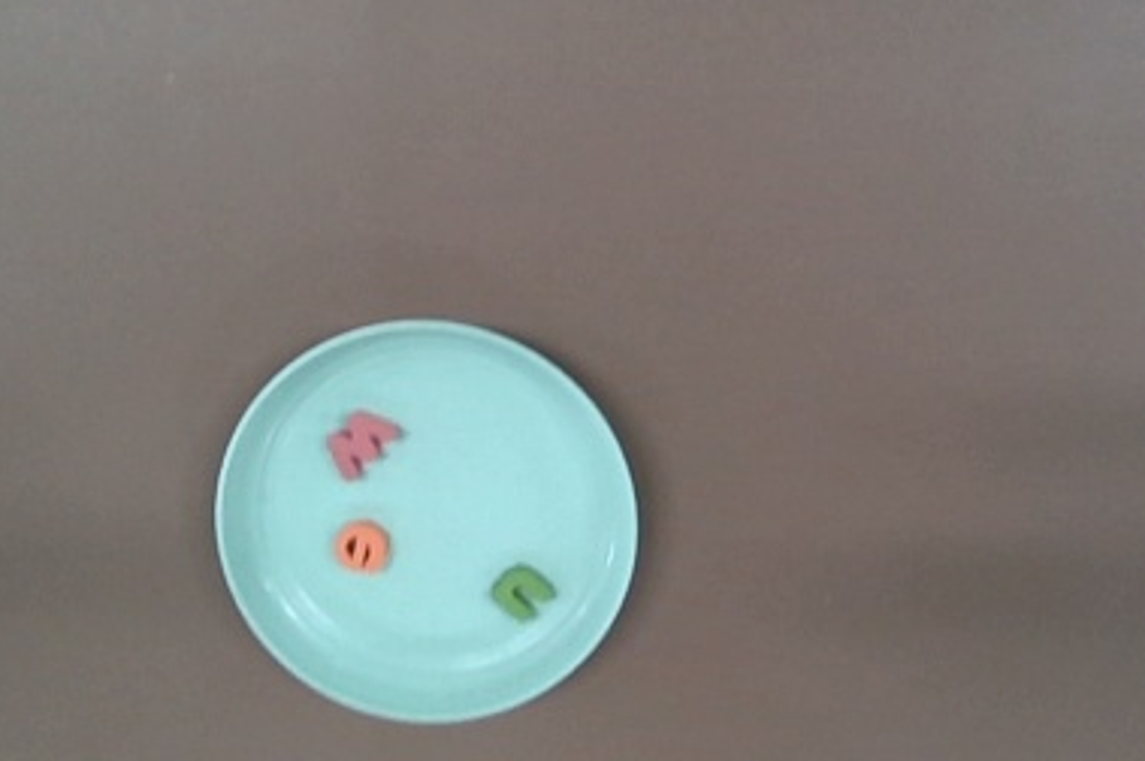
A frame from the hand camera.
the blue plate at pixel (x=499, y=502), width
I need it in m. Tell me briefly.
It measures about 0.199m.

